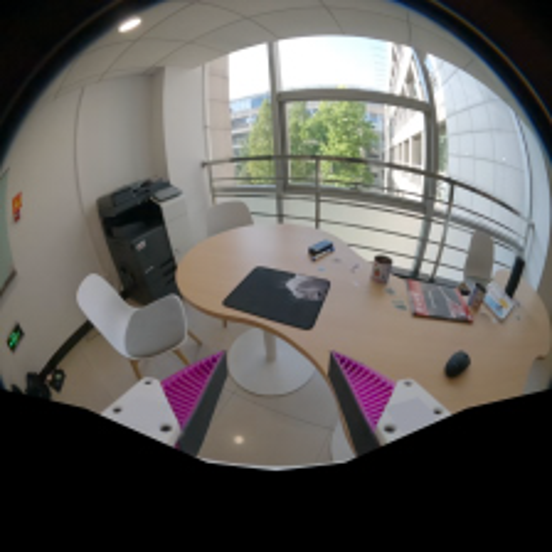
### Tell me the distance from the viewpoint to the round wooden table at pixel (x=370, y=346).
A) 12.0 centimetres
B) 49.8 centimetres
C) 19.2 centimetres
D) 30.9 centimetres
B) 49.8 centimetres

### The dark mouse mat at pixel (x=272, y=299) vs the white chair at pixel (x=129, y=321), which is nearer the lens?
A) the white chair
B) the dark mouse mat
B) the dark mouse mat

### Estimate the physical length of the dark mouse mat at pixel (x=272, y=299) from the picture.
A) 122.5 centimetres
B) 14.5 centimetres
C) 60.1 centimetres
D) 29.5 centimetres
D) 29.5 centimetres

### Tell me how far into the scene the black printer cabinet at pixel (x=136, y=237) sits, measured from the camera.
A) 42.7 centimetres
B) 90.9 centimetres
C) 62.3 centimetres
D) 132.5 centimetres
D) 132.5 centimetres

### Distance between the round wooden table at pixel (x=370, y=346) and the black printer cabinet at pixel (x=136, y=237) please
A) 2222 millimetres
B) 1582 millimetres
B) 1582 millimetres

